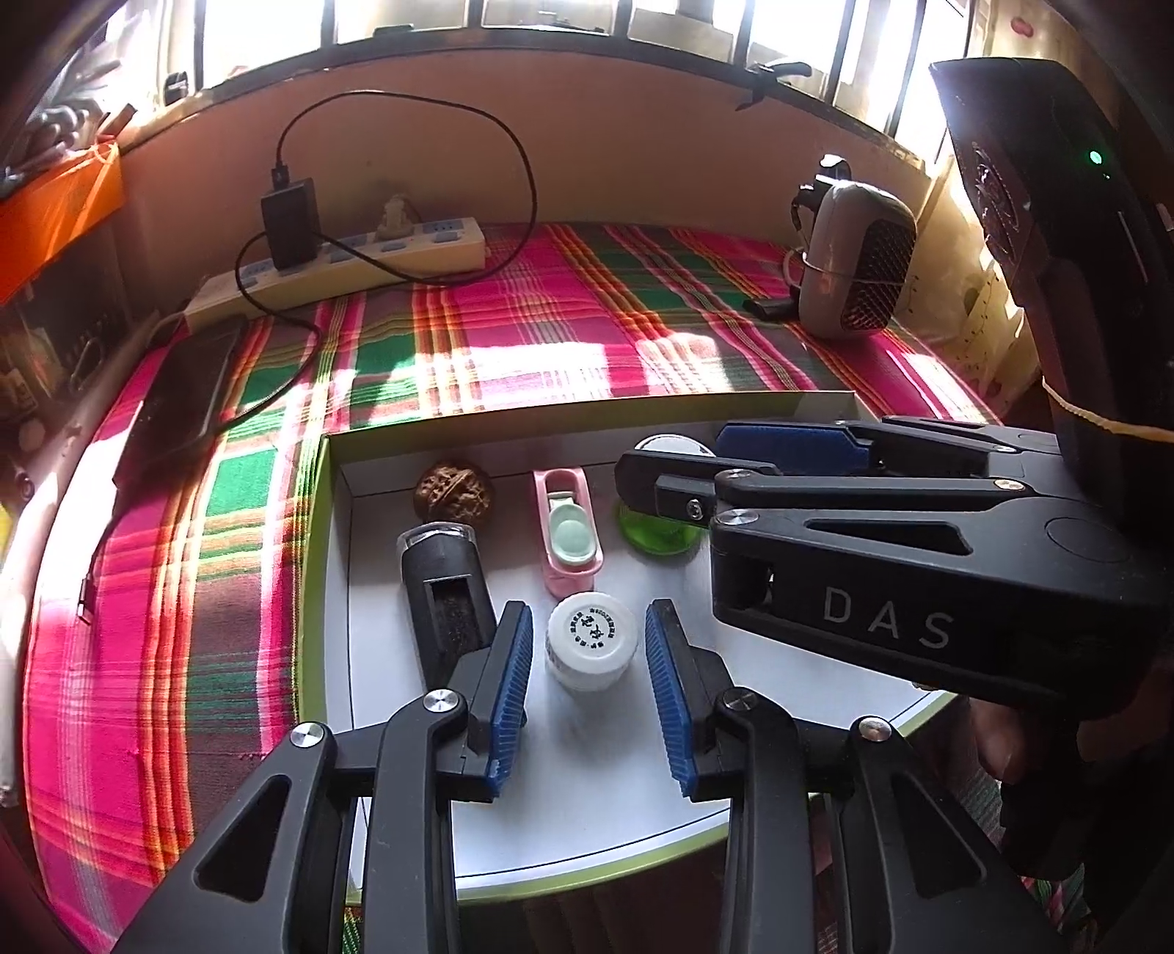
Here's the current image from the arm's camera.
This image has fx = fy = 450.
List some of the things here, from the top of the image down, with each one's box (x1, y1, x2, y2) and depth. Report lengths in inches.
- black power adapter: [261, 169, 321, 271]; 9.2 in
- gray portable speaker: [795, 175, 917, 339]; 9.6 in
- white power strip: [185, 218, 486, 332]; 11.5 in
- shallow white box: [301, 393, 947, 900]; 4.4 in
- black plastic device: [397, 522, 495, 689]; 4.9 in
- white bottle cap: [546, 591, 640, 691]; 4.9 in

